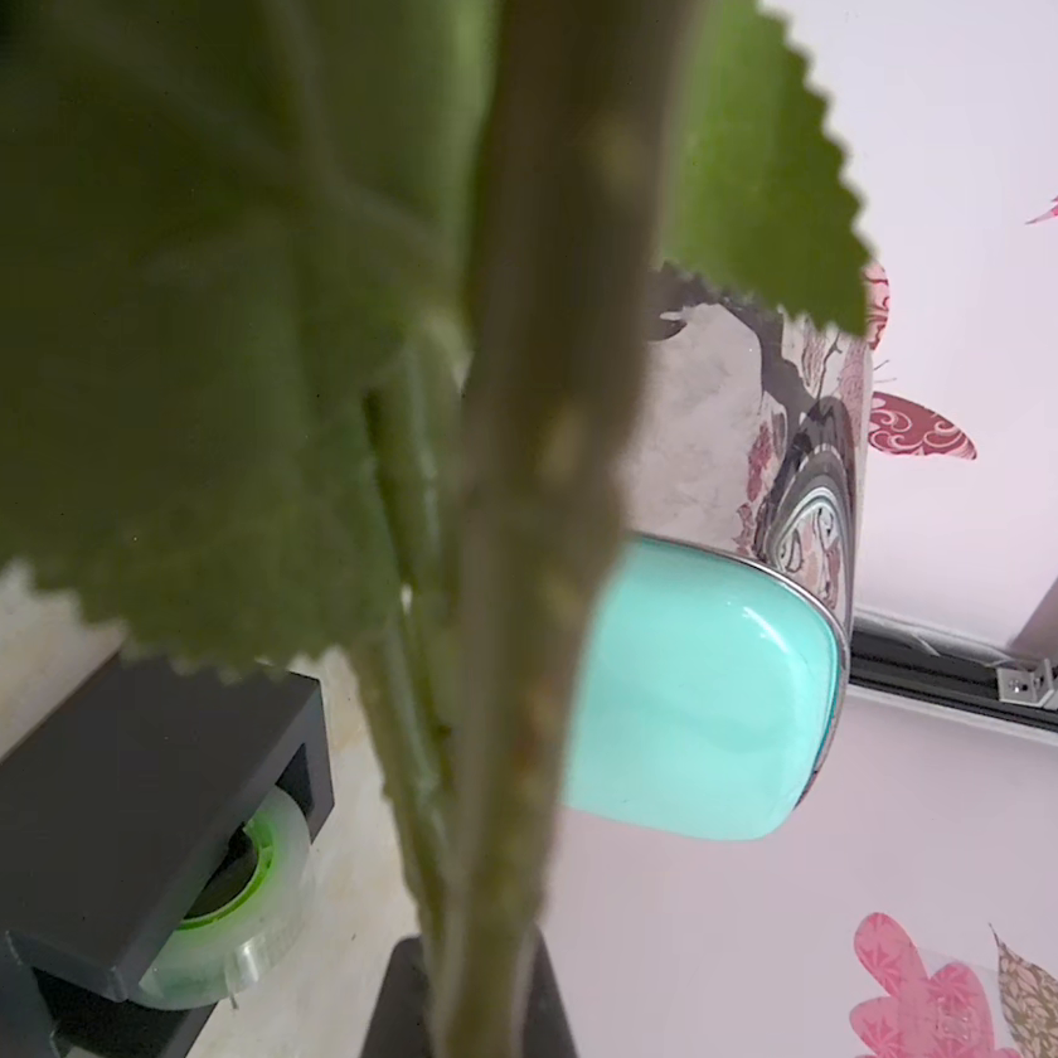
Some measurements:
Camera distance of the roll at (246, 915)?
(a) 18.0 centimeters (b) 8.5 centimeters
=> a
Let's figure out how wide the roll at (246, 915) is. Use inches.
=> 0.9 inches
